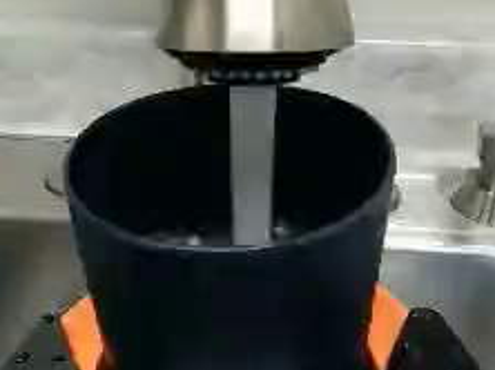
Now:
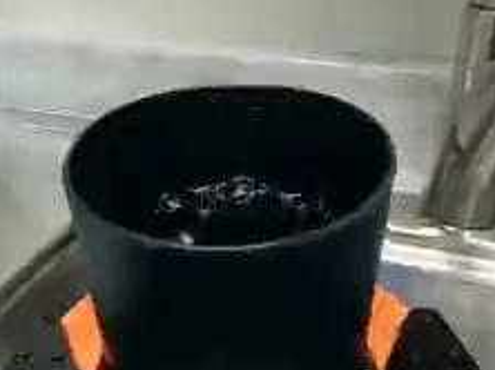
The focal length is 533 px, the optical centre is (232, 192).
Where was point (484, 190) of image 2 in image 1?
hidden
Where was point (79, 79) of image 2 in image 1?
out of view
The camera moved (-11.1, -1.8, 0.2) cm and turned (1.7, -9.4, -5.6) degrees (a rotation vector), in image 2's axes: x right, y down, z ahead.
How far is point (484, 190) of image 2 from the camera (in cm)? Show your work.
In image 1: hidden, so can't triangulate
Depth ≈ 34.3 cm
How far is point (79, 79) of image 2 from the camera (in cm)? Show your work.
In image 1: out of view, so can't triangulate
Depth ≈ 53.0 cm
